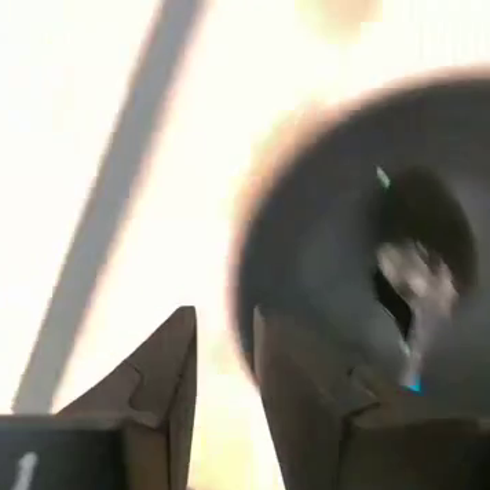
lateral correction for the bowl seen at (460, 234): right
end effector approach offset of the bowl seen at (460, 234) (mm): 85
